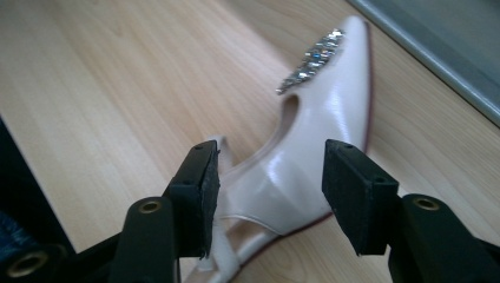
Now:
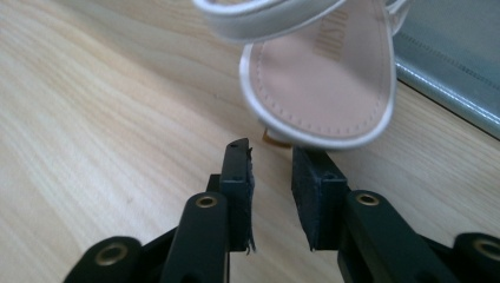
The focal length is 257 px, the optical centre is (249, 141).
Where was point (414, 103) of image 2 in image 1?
[438, 89]
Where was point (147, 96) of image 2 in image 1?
[256, 51]
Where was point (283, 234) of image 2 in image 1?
hidden
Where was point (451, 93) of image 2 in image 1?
[466, 86]
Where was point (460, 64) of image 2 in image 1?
[479, 69]
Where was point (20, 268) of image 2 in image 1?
[166, 139]
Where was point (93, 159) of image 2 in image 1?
[216, 85]
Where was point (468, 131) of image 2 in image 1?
[473, 114]
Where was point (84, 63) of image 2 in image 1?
[215, 22]
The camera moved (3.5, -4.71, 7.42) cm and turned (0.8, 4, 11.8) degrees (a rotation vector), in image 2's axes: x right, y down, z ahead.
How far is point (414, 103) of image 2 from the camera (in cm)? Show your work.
Match in image 1: (438, 89)
Lens distortion: small
Corrected for the turn = (438, 89) rotated by (-0.8, -4, -11.8) degrees = (398, 61)
Parallax in y = 61 − 103 = -42 px
Pixels from centre = 61 − 141 = -80 px
Depth = (focal length × move down − pixels from centre × move ahead) / parallax = (257 × (-4.71) − (-80) × 7.42) / (-42) = (-1210.47 − (-593.6)) / (-42) = -616.87 / (-42) = 14.7 cm
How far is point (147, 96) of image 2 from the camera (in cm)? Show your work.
Match in image 1: (256, 51)
Lens distortion: small
Corrected for the turn = (256, 51) rotated by (-0.8, -4, -11.8) degrees = (220, 57)
Parallax in x = 220 − 147 = 73 px
Pixels from centre = 220 − 249 = -29 px
Depth = (focal length × move right − pixels from centre × move ahead) / parallax = (257 × 3.5 − (-29) × 7.42) / 73 = (899.5 − (-215.18)) / 73 = 1114.68 / 73 = 15.3 cm
